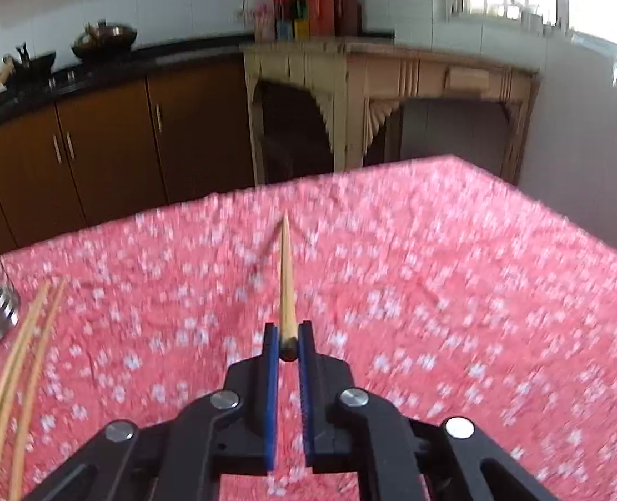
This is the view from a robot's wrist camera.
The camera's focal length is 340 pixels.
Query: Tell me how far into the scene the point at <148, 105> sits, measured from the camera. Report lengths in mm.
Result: 1112 millimetres
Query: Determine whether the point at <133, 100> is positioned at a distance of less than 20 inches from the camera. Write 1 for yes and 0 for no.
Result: 0
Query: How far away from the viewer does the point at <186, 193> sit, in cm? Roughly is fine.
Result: 139 centimetres
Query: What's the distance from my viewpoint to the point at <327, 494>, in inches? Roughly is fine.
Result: 5 inches
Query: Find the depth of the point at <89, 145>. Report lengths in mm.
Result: 1069 millimetres
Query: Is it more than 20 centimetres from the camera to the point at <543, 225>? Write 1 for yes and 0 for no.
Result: 1
